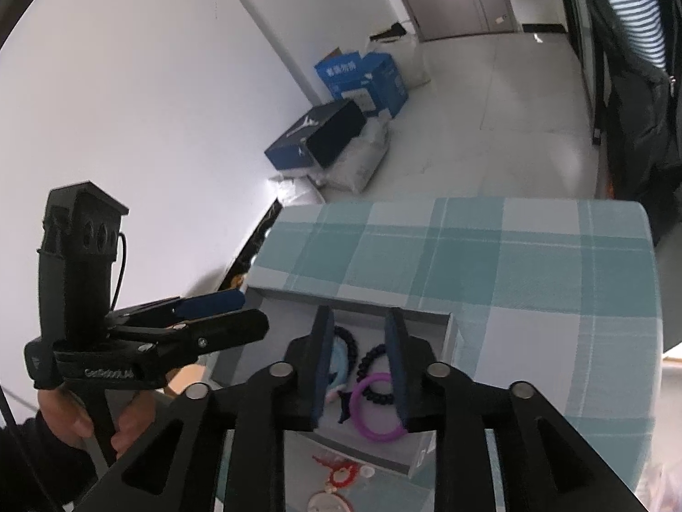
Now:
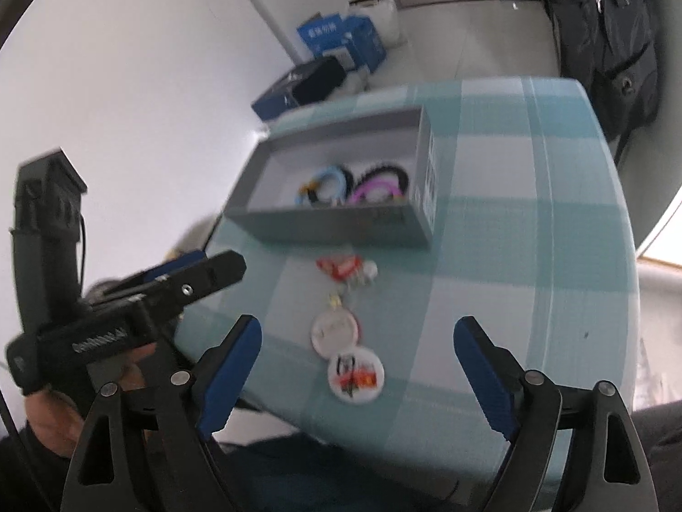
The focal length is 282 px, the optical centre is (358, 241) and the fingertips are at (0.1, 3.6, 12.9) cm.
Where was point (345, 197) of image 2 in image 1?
[347, 379]
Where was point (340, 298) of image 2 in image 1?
[336, 487]
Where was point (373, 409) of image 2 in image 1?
out of view
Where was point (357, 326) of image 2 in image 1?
out of view
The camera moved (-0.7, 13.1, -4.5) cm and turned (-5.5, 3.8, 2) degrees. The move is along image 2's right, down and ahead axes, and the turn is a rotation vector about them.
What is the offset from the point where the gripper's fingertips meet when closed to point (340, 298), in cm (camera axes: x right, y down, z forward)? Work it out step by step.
Same point in image 1: (336, 487)
Lens distortion: too large to triangulate
Estimated depth ≈ 22.2 cm
Right of the camera = (x - centre x) * depth / focal length = (340 - 358) * 22.2 / 282 = -1.4 cm
Down from the camera = (y - centre y) * depth / focal length = (298 - 241) * 22.2 / 282 = 4.5 cm
Offset = (right, down, depth) - fingertips = (-1.4, 4.5, 22.2) - (0.1, 3.6, 12.9) = (-1.5, 0.9, 9.3) cm
Between the fingers? no
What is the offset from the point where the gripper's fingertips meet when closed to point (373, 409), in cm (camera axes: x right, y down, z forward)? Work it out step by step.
Same point in image 1: out of view, so can't triangulate
Estimated depth ≈ 16.7 cm
Right of the camera ≈ 1.0 cm
Down from the camera ≈ 11.4 cm
Offset = (right, down, depth) - fingertips = (1.0, 11.4, 16.7) - (0.1, 3.6, 12.9) = (0.9, 7.8, 3.8) cm
Between the fingers? no
